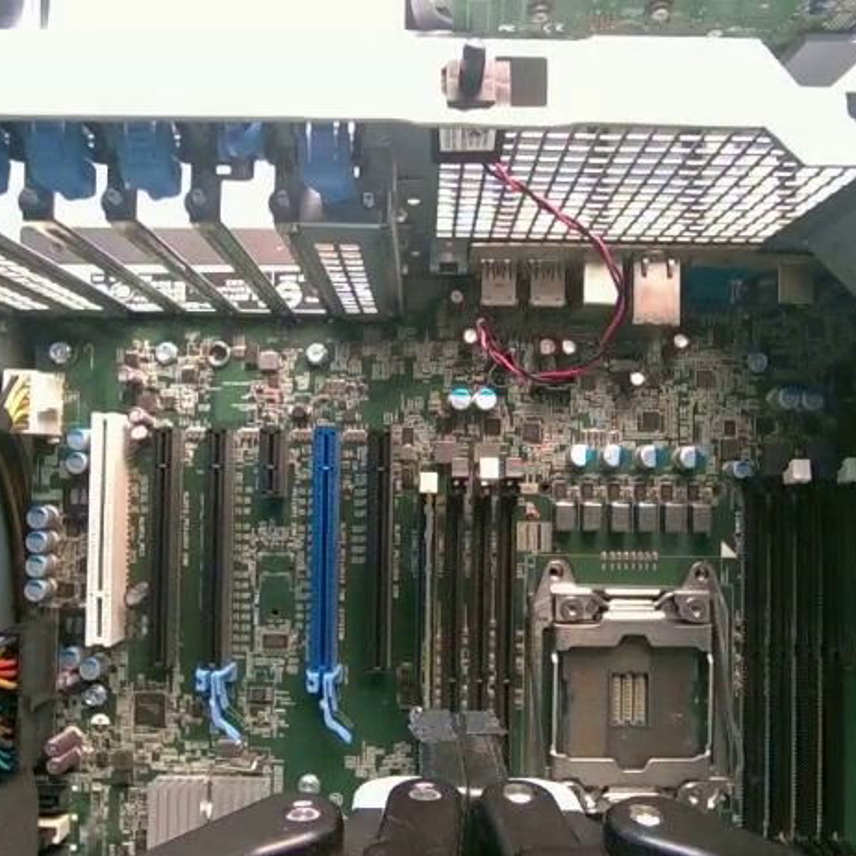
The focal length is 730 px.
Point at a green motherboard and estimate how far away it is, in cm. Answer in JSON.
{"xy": [478, 490], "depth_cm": 27.3}
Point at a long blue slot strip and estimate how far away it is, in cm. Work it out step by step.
Location: (325, 443)
Endpoints: (317, 427), (329, 728)
Span in pixels = √((329 - 317)² + (728 - 427)²) = 301 px
Real span ≈ 11.0 cm
Depth = focal length × real span / span in pixels = 730 × 11.0 / 301 = 26.7 cm
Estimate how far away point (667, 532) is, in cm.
28.1
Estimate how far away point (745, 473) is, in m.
0.275
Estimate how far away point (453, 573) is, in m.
0.279
